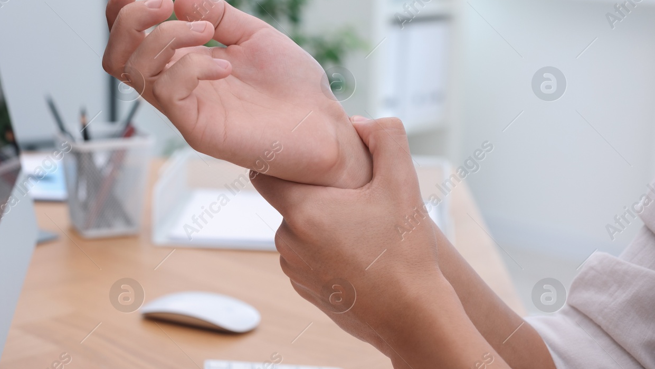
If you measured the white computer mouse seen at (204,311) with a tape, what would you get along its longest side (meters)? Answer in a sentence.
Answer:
A ruler laid along the white computer mouse seen at (204,311) would read about 0.099 metres.
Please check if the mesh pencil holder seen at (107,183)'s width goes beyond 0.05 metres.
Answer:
yes
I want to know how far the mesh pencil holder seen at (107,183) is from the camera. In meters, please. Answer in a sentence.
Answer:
The mesh pencil holder seen at (107,183) lies at roughly 1.070 metres from the camera.
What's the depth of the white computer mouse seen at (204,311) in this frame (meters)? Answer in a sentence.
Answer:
Relative to the camera, the white computer mouse seen at (204,311) sits at a depth of 0.868 metres.
